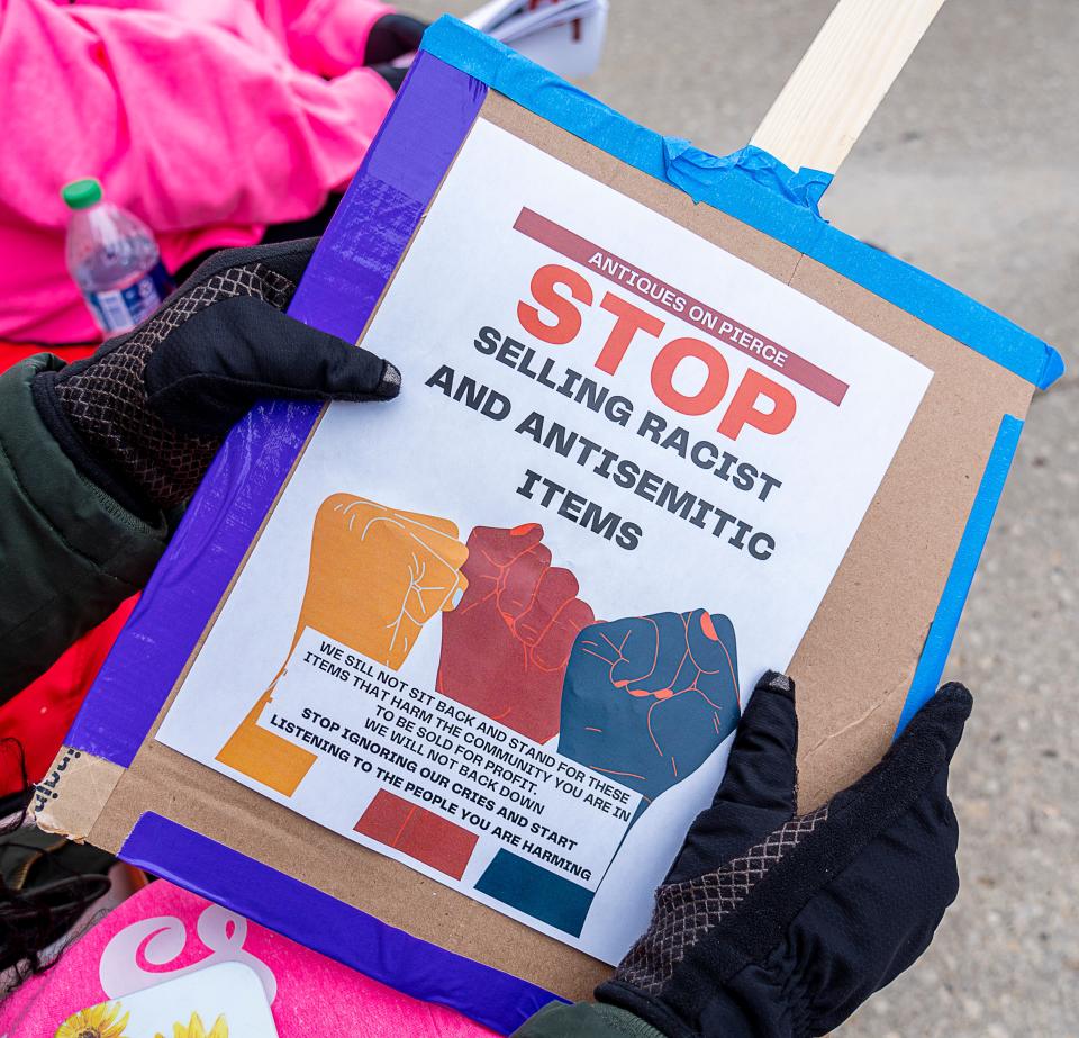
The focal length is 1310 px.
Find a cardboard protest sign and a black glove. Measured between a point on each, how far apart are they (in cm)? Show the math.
Cardboard protest sign: at (549, 548), depth ≈ 56.1 cm
Black glove: at (200, 377), depth ≈ 57.1 cm
Offset in the image plane ≈ 16.9 cm
Depth offset = 57.1 - 56.1 = 1.0 cm
Total distance = √(offset in the image plane² + depth offset²) = √(16.9² + 1.0²) = 16.9 cm
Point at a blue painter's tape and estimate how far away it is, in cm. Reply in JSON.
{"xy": [746, 197], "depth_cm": 56.6}
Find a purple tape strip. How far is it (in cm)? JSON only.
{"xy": [281, 425], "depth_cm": 56.4}
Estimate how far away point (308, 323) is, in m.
0.561
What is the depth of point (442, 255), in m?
0.555
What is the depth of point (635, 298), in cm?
55.9
